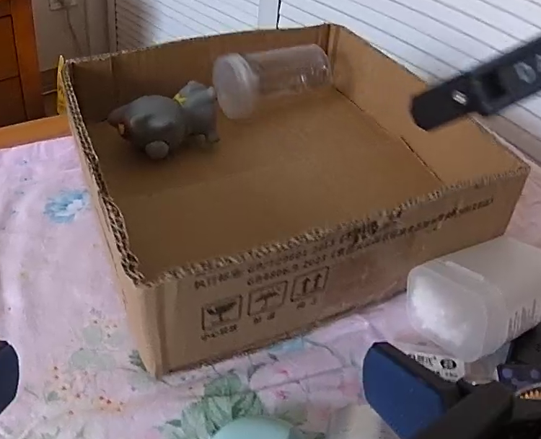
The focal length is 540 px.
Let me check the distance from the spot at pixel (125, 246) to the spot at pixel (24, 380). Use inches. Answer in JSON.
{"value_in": 4.0}
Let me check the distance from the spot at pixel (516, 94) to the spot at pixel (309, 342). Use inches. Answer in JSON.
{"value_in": 7.0}
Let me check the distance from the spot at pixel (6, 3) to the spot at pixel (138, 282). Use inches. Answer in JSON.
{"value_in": 38.8}
